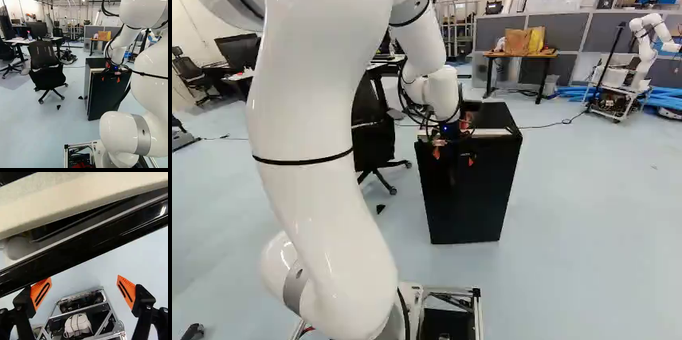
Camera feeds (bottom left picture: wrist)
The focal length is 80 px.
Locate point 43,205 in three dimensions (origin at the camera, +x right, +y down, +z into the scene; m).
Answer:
(-0.049, -0.061, 0.104)

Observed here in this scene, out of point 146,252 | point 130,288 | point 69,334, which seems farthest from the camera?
point 146,252

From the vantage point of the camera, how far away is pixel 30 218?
10.6 centimetres

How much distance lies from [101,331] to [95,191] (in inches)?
24.48

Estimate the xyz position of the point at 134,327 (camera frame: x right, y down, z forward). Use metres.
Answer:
(0.652, 0.927, 1.021)

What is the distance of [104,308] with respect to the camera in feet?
2.122

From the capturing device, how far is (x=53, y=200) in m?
0.103

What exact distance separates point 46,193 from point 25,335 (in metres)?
0.154

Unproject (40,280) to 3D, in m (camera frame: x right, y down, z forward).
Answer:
(-0.078, 0.045, 0.150)

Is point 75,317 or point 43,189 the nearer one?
point 43,189

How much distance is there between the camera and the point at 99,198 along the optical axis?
104mm

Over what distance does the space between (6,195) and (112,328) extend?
674mm

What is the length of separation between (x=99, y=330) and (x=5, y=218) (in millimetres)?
622

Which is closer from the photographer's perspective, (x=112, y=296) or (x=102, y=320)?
(x=102, y=320)

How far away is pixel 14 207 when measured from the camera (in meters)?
0.104

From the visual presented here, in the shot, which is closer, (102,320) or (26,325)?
(26,325)

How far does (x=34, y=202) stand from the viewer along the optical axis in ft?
0.339

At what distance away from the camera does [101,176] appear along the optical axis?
10.0 cm

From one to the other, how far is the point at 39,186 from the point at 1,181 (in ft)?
0.181

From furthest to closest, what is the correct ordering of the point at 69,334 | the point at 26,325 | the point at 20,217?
1. the point at 69,334
2. the point at 20,217
3. the point at 26,325

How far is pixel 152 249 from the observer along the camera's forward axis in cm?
93.0

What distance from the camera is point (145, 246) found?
0.924m

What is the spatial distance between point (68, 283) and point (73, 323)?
44.9 centimetres
